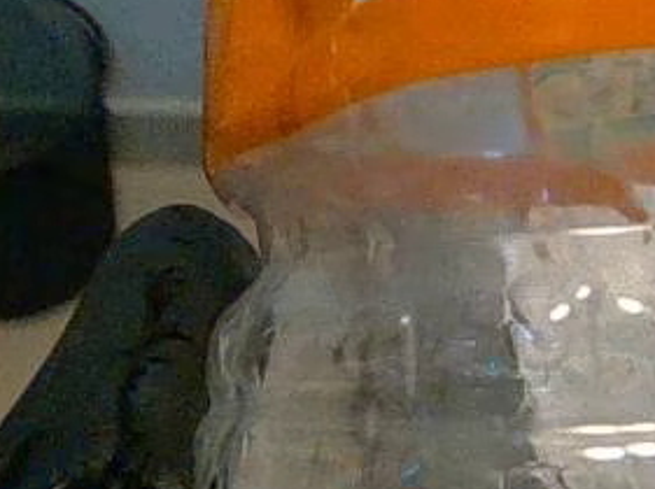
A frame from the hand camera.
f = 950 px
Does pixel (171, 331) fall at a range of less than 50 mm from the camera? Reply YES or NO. NO
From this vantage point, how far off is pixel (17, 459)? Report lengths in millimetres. 64
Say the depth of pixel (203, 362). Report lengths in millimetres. 74
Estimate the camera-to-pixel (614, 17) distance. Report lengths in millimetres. 62
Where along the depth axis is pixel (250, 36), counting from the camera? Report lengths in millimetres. 73
